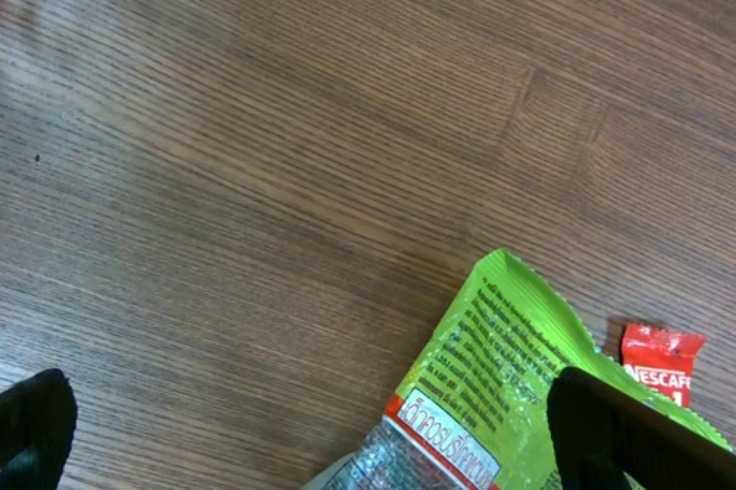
How far across, left or right, is the red sachet located at [660, 349] from the jaws? Use a full sentence.
The lateral shift required before the jaws line up with the red sachet located at [660, 349] is 15 cm right.
The gripper must shift which way to line up with the green packet located at [510, 336], left or right? Use a full sentence.
In the photo, the green packet located at [510, 336] is found to the right of the gripper.
How far is the red sachet located at [660, 349] beyond where the jaws currently end, along the gripper axis? Use a full sentence.
The along-axis distance from the fingertips to the red sachet located at [660, 349] works out to 9 cm.
How far must the jaws travel forward to reach the level of the green packet located at [510, 336]? Use a full sentence.
The approach-axis offset between the TCP and the green packet located at [510, 336] is 7 cm.
